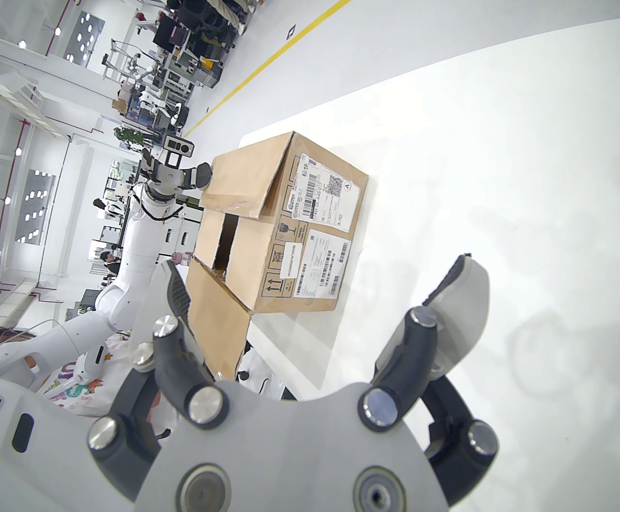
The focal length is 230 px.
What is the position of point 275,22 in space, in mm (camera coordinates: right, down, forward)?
(-285, -2584, 2551)

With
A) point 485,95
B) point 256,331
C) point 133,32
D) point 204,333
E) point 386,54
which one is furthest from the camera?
point 133,32

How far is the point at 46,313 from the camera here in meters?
4.677

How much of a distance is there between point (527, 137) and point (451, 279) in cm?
26.4

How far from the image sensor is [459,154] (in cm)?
27.6

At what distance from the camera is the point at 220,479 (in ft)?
0.145

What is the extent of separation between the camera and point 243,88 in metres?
2.907

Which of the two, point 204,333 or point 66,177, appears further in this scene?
point 66,177

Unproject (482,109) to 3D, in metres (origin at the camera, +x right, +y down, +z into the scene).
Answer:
(0.219, -0.163, 0.260)

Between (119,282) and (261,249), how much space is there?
0.528 metres

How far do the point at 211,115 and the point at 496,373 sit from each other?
4.617 m

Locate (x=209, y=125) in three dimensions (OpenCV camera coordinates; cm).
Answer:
(-153.9, -199.7, 384.9)

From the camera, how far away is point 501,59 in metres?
0.246

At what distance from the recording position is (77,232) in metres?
5.241

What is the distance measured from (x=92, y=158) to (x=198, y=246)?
23.409ft

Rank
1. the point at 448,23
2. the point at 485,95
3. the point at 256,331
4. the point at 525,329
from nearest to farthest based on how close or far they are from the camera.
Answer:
the point at 525,329
the point at 485,95
the point at 256,331
the point at 448,23

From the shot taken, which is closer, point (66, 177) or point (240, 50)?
point (240, 50)

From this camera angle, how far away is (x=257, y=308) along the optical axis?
0.968ft

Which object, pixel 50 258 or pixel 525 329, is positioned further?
pixel 50 258

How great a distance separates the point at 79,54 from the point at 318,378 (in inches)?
323.00

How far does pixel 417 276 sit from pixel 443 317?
0.242 m

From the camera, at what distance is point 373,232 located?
1.176 ft

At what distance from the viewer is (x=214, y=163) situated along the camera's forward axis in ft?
1.714
